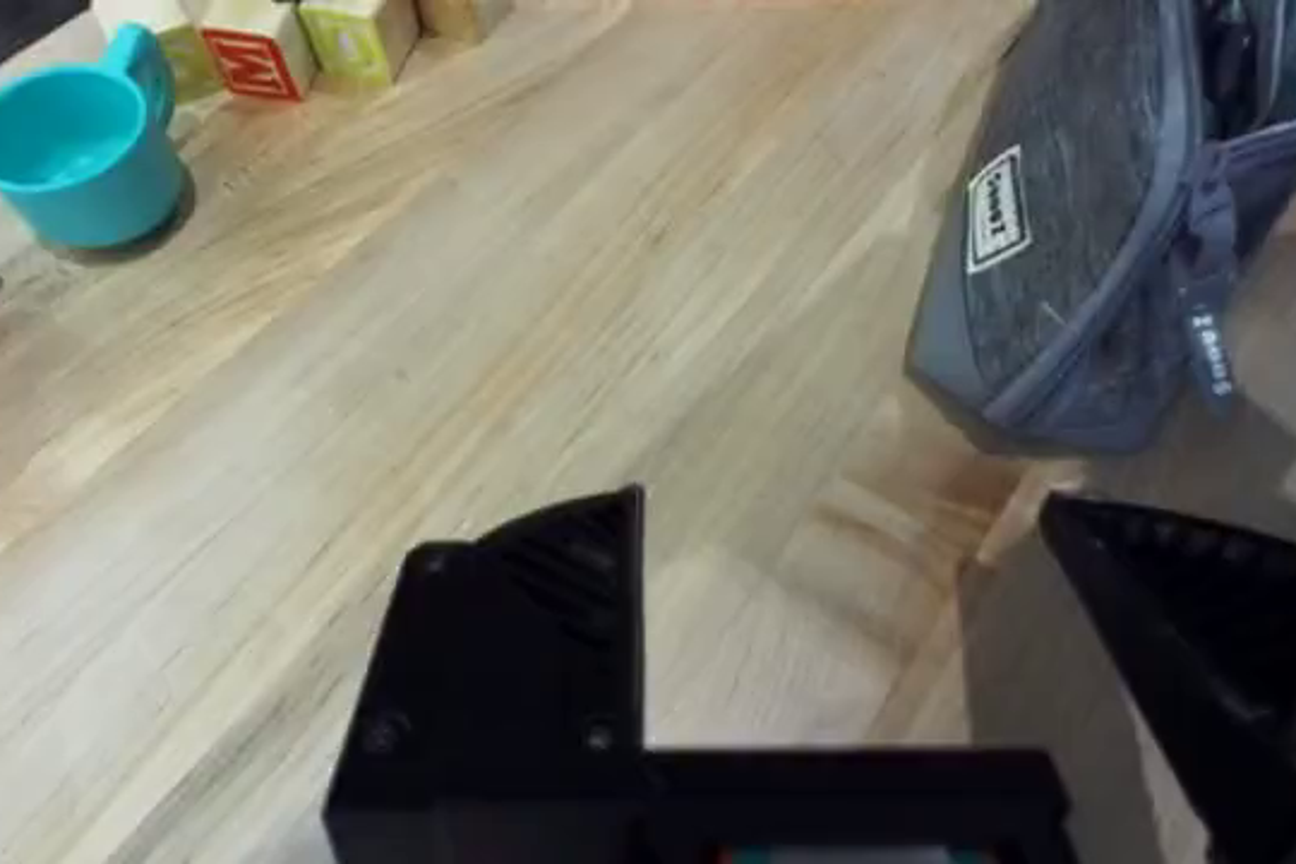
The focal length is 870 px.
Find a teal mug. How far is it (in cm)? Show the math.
Location: (66, 145)
Opposite edges: (47, 70), (133, 239)
Apparent size = sqrt((133 - 47)**2 + (239 - 70)**2) = 190 px
Physical size ~ 6.0 cm
Distance from the camera = focal length * physical size / apparent size = 870 * 6.0 / 190 = 27.5 cm
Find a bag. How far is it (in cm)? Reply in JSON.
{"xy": [1174, 106], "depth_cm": 22.5}
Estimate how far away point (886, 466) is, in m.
0.271
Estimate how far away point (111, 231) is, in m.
0.291
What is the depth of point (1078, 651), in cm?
24.6
